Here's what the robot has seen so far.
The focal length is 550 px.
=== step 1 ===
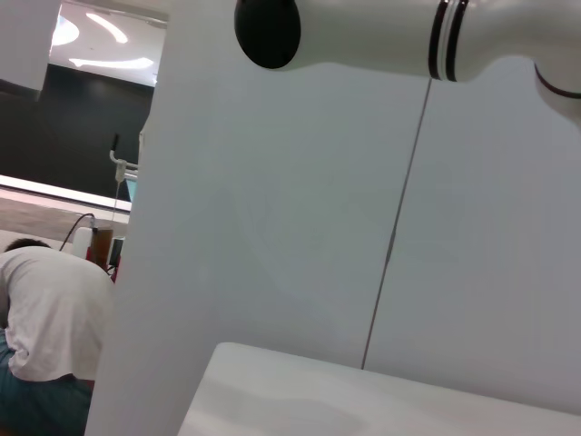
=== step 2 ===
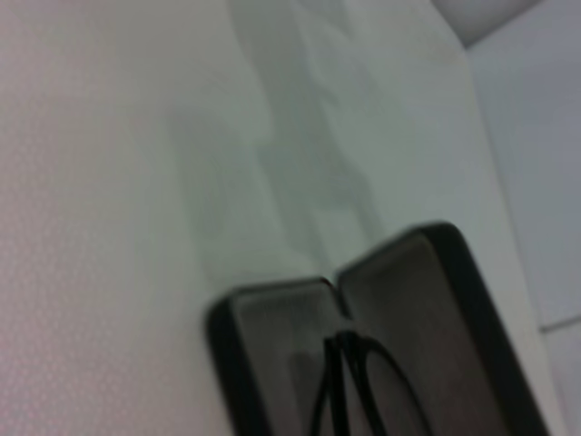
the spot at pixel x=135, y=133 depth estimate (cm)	19.5
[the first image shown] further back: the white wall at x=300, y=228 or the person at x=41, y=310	person
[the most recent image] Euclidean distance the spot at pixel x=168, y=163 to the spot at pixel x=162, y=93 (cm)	3.0
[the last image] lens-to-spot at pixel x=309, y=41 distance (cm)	32.4
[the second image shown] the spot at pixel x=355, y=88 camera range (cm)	35.2
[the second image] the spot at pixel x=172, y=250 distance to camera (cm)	19.0
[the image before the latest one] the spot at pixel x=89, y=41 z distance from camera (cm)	467.2
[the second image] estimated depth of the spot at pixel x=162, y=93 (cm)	21.3
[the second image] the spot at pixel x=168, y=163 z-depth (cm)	20.2
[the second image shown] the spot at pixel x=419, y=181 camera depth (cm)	38.0
